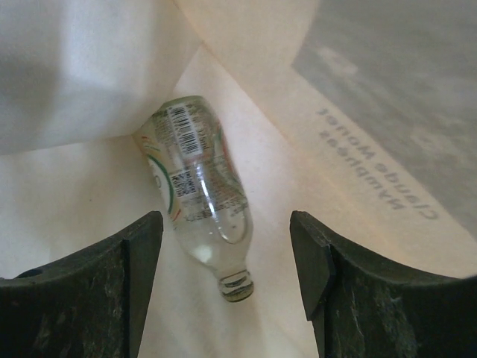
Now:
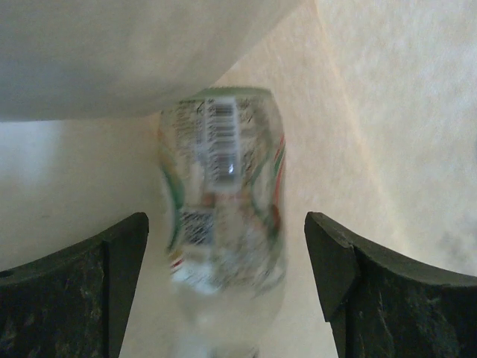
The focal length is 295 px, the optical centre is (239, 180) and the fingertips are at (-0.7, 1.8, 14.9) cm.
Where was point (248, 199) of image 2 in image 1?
[208, 156]
